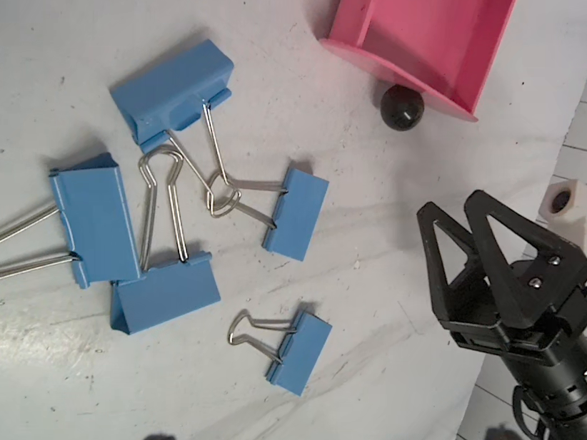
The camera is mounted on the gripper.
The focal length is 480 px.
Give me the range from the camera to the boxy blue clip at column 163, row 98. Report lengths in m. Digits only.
0.210
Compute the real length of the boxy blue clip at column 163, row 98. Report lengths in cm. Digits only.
5.4
